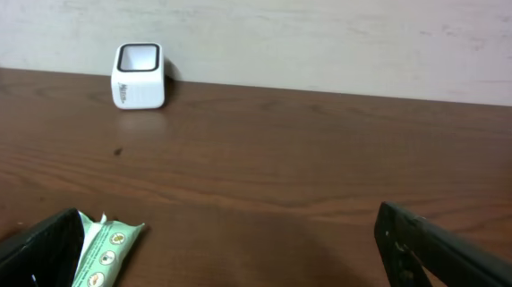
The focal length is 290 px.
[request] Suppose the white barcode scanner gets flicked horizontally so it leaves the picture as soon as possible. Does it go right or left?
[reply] left
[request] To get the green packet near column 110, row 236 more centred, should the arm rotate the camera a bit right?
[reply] no
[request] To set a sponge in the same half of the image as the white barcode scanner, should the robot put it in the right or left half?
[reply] left
